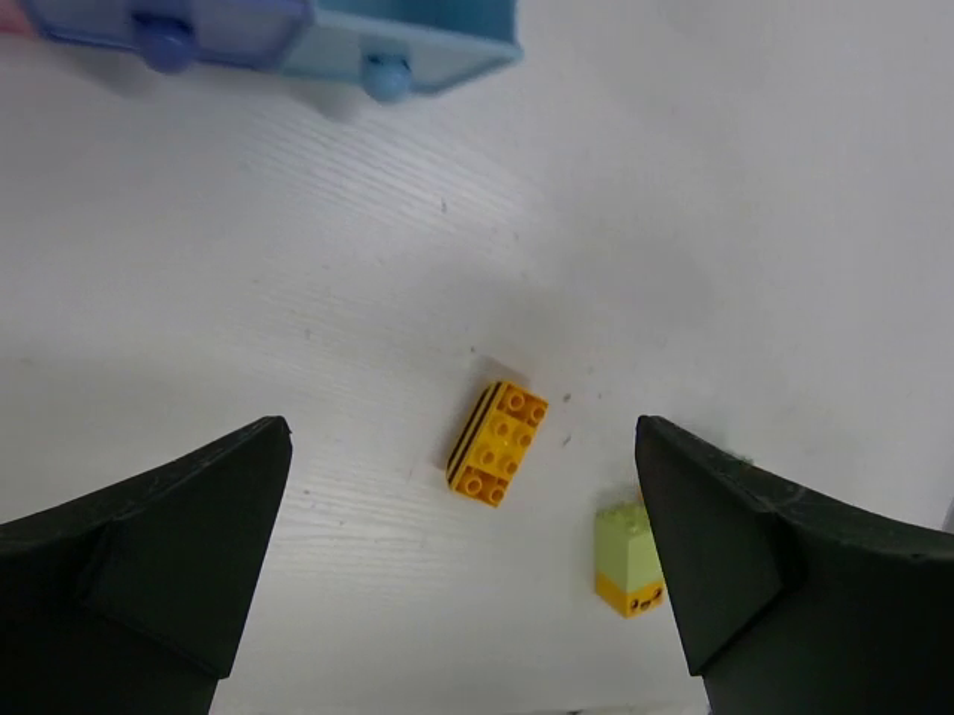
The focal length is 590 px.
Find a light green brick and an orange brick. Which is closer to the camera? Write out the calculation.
Light green brick: at (628, 557), depth ≈ 34.9 cm
Orange brick: at (498, 443), depth ≈ 30.1 cm
Depths: 30.1 < 34.9
Closer to the camera: orange brick
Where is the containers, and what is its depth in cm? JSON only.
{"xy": [298, 37], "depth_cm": 18.7}
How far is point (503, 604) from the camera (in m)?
0.35
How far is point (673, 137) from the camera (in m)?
0.34
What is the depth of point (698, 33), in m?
0.33
